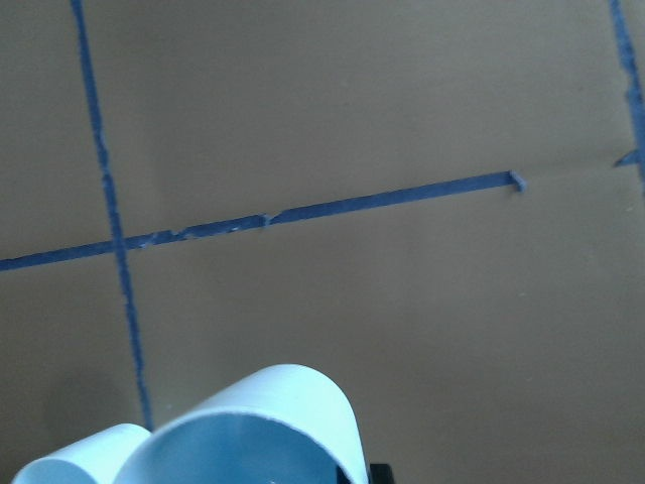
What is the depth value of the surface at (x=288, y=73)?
~35.2 centimeters

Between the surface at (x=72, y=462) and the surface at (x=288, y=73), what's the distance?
~30.6 centimeters

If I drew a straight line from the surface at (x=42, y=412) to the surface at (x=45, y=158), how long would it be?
~21.3 centimeters

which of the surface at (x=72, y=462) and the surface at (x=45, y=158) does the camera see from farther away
The surface at (x=45, y=158)

